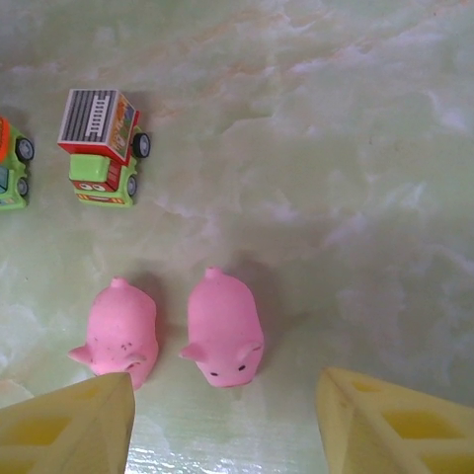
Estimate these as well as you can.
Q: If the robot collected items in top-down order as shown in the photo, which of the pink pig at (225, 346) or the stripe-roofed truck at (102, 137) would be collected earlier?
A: The stripe-roofed truck.
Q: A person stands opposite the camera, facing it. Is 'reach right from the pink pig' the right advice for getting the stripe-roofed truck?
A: Yes.
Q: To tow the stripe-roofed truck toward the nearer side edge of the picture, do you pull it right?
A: No.
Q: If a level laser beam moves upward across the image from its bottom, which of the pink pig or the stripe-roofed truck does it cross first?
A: The pink pig.
